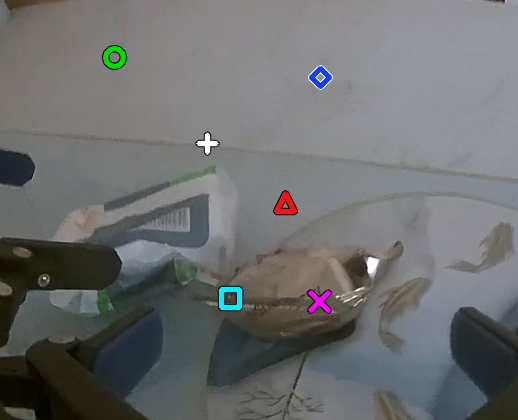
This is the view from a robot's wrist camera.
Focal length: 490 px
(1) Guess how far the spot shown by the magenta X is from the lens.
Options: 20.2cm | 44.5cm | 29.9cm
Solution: 20.2cm
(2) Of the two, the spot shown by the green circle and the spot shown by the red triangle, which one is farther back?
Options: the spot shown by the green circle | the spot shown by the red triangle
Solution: the spot shown by the green circle
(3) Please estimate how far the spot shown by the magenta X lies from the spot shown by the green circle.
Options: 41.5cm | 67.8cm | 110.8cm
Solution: 41.5cm
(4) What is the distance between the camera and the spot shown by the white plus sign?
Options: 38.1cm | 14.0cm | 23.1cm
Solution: 38.1cm
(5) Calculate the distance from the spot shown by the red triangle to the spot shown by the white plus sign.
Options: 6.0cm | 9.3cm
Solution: 9.3cm
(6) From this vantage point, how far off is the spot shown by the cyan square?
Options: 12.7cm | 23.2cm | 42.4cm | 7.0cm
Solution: 23.2cm
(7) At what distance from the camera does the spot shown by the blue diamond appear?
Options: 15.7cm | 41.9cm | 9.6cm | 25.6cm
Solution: 41.9cm
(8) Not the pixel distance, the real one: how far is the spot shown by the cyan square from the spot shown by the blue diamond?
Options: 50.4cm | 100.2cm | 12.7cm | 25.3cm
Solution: 25.3cm
